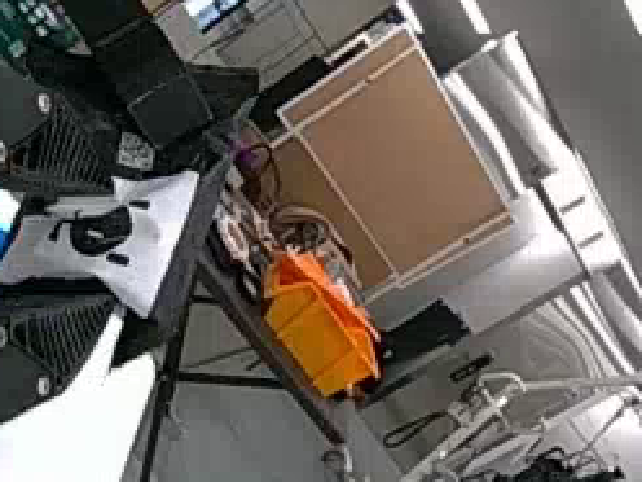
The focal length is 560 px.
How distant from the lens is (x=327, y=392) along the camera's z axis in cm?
144.8

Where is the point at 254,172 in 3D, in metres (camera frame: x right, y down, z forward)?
(-0.382, -0.392, 3.201)

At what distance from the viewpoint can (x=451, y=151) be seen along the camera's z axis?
11.224 ft

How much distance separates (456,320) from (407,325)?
1.501 feet

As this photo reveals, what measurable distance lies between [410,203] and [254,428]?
1637 millimetres

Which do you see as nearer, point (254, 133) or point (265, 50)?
point (254, 133)

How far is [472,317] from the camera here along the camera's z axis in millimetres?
5124

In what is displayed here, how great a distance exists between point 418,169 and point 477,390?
1.409 meters

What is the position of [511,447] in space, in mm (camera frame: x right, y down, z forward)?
(1441, 1570, 4347)

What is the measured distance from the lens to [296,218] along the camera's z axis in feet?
10.749

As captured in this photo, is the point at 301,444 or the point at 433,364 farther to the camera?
the point at 433,364

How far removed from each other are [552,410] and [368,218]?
255.3cm

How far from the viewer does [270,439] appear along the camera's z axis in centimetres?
284.2

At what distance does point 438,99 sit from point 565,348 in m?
3.080

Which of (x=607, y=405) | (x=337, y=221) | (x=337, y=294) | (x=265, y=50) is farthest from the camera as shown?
(x=265, y=50)

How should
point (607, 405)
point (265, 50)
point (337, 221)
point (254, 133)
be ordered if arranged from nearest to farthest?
point (254, 133) < point (337, 221) < point (607, 405) < point (265, 50)

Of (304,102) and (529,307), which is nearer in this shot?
(304,102)

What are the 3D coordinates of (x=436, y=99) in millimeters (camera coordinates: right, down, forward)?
(667, -825, 3321)

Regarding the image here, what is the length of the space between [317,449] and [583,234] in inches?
100.15

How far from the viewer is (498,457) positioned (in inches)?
172.66

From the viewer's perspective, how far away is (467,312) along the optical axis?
16.852ft

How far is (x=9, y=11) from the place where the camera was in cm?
248.5

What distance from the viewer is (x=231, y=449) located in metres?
2.423
